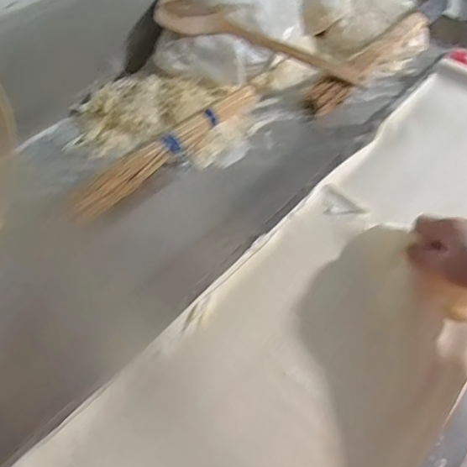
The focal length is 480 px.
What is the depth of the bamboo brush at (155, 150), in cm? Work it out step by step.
Opposite edges: (73, 214), (251, 87)
Actual size parallel to the image plane ≈ 33.6 cm
Size in pixels = √((251 - 73)² + (214 - 87)²) = 219 px
Distance from the camera = focal length · actual size / size in pixels = 480 · 33.6 / 219 = 73.6 cm
